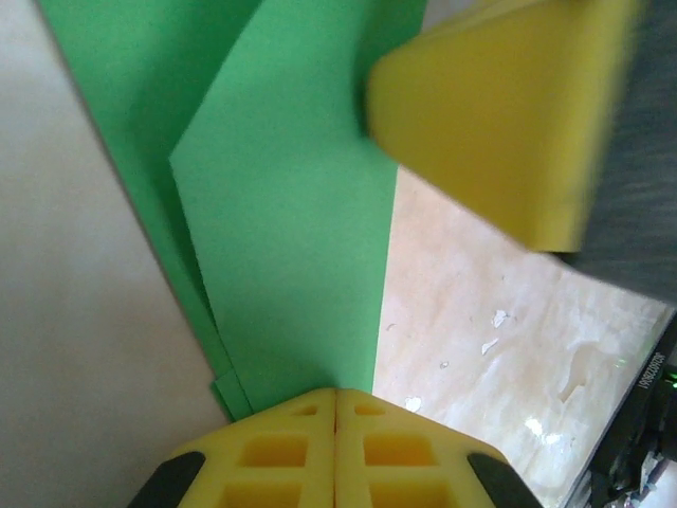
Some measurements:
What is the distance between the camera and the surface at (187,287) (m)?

0.068

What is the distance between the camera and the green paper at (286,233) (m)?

0.076

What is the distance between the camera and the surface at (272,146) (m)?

0.070

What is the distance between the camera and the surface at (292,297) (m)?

0.080

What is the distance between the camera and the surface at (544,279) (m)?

0.161

